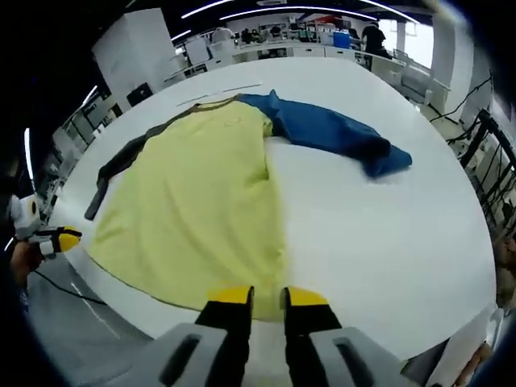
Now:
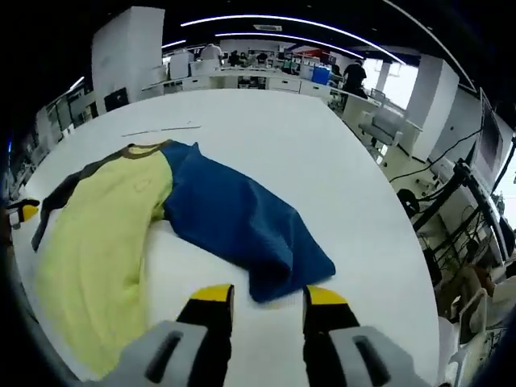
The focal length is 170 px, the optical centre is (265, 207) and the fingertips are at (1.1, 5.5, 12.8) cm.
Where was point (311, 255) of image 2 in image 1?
[394, 148]
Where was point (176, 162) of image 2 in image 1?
[260, 103]
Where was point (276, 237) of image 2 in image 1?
[371, 132]
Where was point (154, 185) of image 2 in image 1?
[248, 118]
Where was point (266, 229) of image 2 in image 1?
[361, 130]
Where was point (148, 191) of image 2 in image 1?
[245, 121]
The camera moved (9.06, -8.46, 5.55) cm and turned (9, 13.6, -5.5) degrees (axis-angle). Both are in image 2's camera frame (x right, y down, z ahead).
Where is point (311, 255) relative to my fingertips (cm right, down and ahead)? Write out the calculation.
Match in image 1: (394, 148)
Lens distortion: too large to triangulate
Estimated depth ≈ 16.9 cm
Right of the camera ≈ 4.9 cm
Down from the camera ≈ 5.1 cm
Offset = (right, down, depth) - fingertips = (4.9, 5.1, 16.9) - (1.1, 5.5, 12.8) = (3.8, -0.4, 4.1) cm
Between the fingers? no
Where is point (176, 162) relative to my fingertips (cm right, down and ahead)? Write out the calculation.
Match in image 1: (260, 103)
Lens distortion: too large to triangulate
Estimated depth ≈ 26.1 cm
Right of the camera ≈ -15.5 cm
Down from the camera ≈ -7.9 cm
Offset = (right, down, depth) - fingertips = (-15.5, -7.9, 26.1) - (1.1, 5.5, 12.8) = (-16.6, -13.4, 13.3) cm
Between the fingers? no
